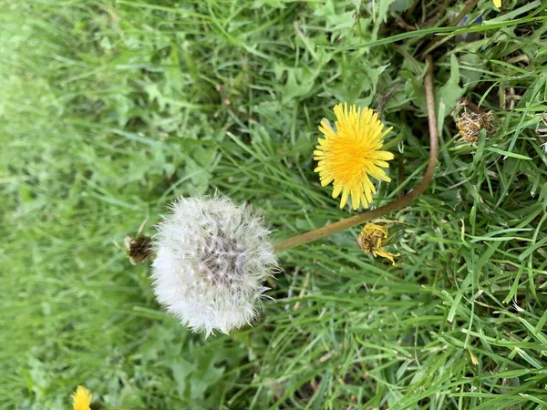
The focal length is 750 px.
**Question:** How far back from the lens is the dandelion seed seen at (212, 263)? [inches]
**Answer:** 10.4

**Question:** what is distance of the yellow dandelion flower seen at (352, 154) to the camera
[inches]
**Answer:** 10.6

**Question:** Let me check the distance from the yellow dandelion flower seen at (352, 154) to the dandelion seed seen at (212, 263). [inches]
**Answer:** 2.5

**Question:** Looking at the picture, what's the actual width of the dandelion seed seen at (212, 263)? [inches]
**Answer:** 1.8

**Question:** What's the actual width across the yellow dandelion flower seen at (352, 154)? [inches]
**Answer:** 1.5

